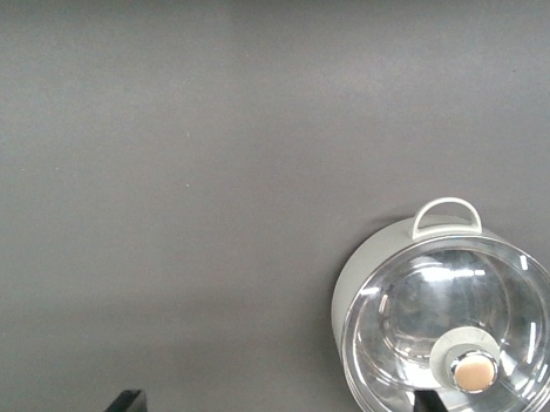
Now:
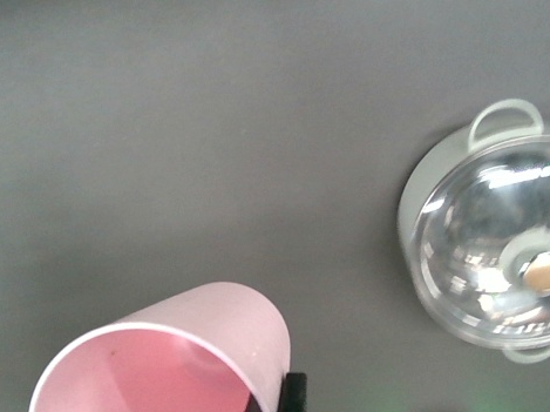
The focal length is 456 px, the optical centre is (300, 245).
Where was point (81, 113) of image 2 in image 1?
[16, 135]
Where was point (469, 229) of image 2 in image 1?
[402, 319]
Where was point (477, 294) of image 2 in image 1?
[406, 386]
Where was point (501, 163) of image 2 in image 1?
[438, 259]
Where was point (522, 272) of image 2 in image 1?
[452, 369]
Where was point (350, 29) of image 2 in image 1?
[311, 108]
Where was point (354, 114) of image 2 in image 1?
[304, 188]
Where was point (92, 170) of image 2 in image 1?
[13, 197]
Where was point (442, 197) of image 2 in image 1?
[379, 283]
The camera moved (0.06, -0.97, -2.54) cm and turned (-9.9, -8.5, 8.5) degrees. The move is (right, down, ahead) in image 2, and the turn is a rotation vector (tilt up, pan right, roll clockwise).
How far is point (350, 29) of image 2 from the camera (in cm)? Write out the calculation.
Match in image 1: (311, 108)
Lens distortion: small
Corrected for the turn = (311, 108) rotated by (9.9, 8.5, -8.5) degrees = (354, 9)
Parallax in y = 9 − 29 = -20 px
Pixels from centre = 9 − 245 = -236 px
Depth = (focal length × move down − pixels from centre × move ahead) ÷ parallax = (456 × (-0.97) − (-236) × (-2.54)) ÷ (-20) = (-442.32 − 599.44) ÷ (-20) = -1041.76 ÷ (-20) = 52.1 cm
